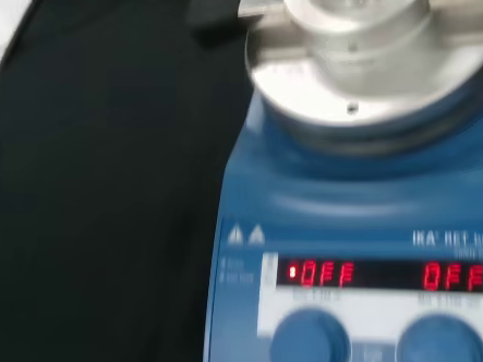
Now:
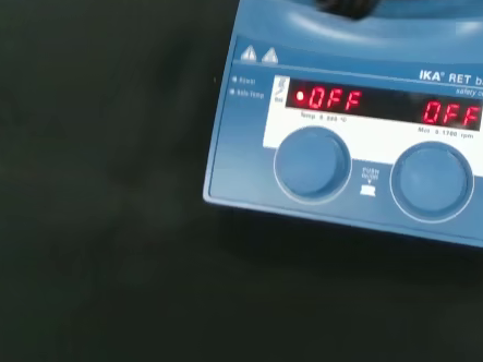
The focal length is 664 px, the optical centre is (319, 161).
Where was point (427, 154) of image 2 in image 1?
[432, 328]
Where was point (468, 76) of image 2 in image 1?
[465, 234]
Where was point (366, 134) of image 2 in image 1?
[364, 310]
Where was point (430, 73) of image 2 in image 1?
[423, 234]
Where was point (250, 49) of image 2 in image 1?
[236, 228]
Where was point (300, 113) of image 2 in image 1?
[292, 293]
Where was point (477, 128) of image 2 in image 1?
out of view
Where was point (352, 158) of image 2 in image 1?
[352, 338]
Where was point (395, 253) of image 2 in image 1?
out of view
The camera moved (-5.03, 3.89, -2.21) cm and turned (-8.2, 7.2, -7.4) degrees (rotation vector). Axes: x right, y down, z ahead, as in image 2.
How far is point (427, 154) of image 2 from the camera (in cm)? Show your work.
Same point in image 1: (432, 328)
Lens distortion: small
Without the rotation = (432, 328) rotated by (8.2, -7.2, 7.4) degrees = (330, 236)
Parallax in x = 330 - 427 = -97 px
Pixels from centre = 330 - 319 = 11 px
Depth = (focal length * move right - pixels from centre * move ahead) / parallax = (664 * (-5.03) - 11 * (-2.21)) / (-97) = (-3339.92 - (-24.31)) / (-97) = -3315.61 / (-97) = 34.2 cm
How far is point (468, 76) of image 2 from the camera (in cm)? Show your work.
Same point in image 1: (465, 234)
Lens distortion: small
Without the rotation = (465, 234) rotated by (8.2, -7.2, 7.4) degrees = (375, 151)
Parallax in x = 375 - 468 = -93 px
Pixels from centre = 375 - 319 = 56 px
Depth = (focal length * move right - pixels from centre * move ahead) / parallax = (664 * (-5.03) - 56 * (-2.21)) / (-93) = (-3339.92 - (-123.76)) / (-93) = -3216.16 / (-93) = 34.6 cm
